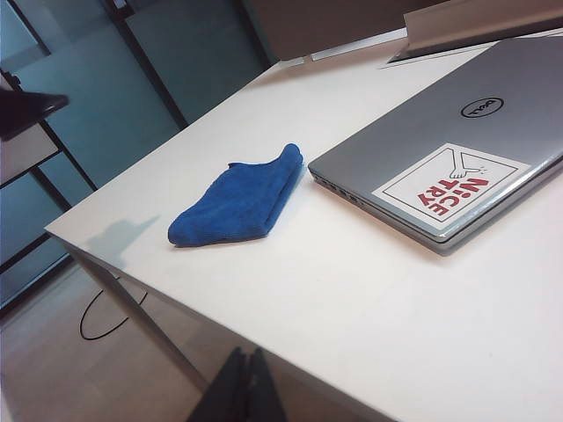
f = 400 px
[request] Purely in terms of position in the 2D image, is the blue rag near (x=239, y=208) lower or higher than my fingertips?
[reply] In the 2D image, the blue rag near (x=239, y=208) appears higher than the fingertips.
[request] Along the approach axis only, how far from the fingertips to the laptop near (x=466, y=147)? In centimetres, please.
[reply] 28.1 centimetres forward.
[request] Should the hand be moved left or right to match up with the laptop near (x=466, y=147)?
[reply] Right, as far as I can tell.
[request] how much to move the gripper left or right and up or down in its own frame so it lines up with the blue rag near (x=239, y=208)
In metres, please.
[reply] You'd move 0.052 metres to the left and 0.159 metres down.
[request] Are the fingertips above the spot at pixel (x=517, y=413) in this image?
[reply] Yes.
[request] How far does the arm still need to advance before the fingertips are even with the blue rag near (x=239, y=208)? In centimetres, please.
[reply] About 33.1 centimetres.
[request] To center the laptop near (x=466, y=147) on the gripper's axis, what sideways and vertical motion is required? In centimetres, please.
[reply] The alignment correction needed for the laptop near (x=466, y=147) in the end effector's frame is 16.6 centimetres to the right and 6.0 centimetres down.
